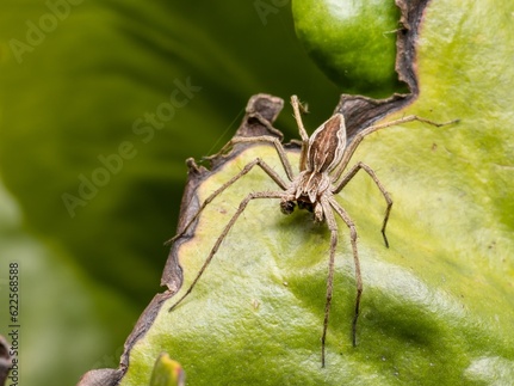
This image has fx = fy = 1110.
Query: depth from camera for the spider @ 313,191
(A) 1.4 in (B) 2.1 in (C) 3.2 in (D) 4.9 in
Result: D
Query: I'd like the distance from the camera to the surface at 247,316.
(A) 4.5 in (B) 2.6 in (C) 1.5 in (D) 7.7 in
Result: A
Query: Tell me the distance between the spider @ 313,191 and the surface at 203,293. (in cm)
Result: 1.9 cm
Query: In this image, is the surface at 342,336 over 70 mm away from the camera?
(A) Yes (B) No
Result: A
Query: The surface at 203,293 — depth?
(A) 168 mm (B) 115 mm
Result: B
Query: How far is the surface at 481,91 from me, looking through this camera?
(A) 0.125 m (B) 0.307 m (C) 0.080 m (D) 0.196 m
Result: A
